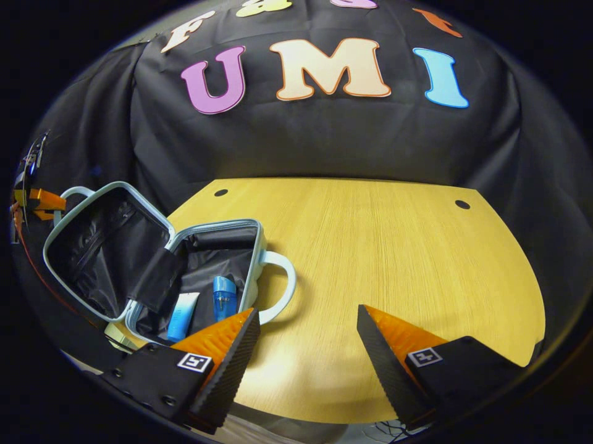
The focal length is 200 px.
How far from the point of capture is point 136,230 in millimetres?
332

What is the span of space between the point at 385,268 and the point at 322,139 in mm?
499

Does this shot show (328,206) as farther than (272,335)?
Yes

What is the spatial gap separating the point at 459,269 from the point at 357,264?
232mm

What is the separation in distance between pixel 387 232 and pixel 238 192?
53.4cm

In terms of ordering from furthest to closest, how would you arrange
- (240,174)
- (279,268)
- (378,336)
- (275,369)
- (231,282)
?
(240,174)
(279,268)
(231,282)
(275,369)
(378,336)

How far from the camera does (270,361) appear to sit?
0.224m

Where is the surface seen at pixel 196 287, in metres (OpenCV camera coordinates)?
(-0.199, 0.142, 0.338)

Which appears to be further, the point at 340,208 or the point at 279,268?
the point at 340,208

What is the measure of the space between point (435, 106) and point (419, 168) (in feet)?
0.908

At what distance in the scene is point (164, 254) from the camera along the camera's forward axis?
34.5cm

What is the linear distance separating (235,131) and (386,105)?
0.529 meters

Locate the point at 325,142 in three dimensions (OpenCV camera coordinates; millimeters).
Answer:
(95, -302, 614)

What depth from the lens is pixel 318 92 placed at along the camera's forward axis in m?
0.499

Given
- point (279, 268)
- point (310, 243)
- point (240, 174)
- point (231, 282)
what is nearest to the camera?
point (231, 282)

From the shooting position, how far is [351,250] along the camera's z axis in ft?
1.333

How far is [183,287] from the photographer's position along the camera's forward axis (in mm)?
339

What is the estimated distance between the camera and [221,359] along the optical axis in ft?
0.231

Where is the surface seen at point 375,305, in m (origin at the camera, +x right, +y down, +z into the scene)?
(0.131, 0.157, 0.285)

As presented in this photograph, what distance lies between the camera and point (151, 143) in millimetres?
708

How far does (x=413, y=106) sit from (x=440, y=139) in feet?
0.515

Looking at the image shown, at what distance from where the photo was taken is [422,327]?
0.749 feet

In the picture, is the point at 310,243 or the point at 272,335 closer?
the point at 272,335
